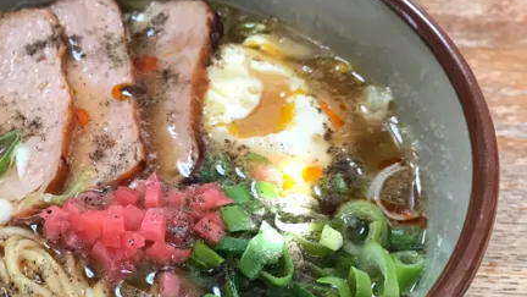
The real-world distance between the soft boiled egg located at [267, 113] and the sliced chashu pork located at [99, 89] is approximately 53 millimeters.
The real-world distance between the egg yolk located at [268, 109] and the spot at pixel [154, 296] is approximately 79 millimeters.
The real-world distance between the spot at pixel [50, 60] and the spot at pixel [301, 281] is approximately 110 millimeters.
